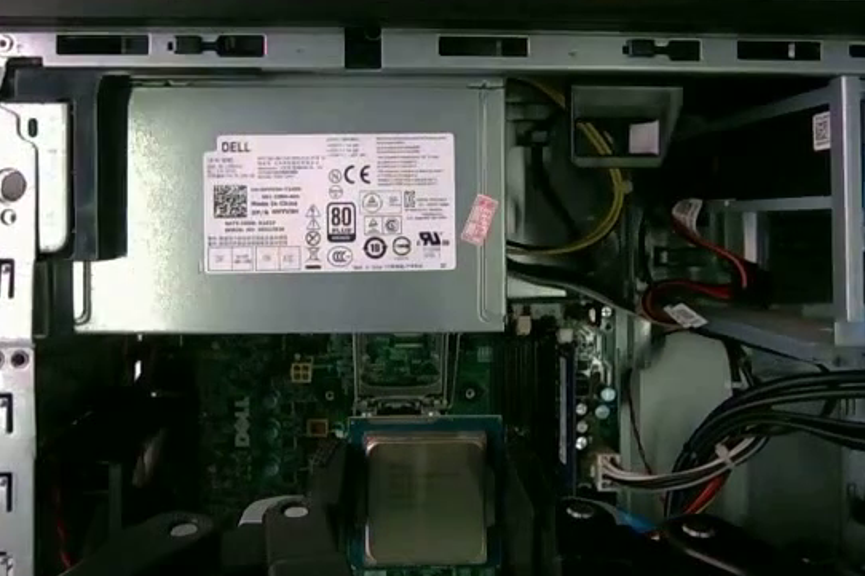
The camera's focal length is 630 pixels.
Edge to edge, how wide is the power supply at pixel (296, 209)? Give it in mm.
107 millimeters or so.
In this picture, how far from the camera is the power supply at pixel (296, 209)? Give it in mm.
It's about 196 millimeters away.
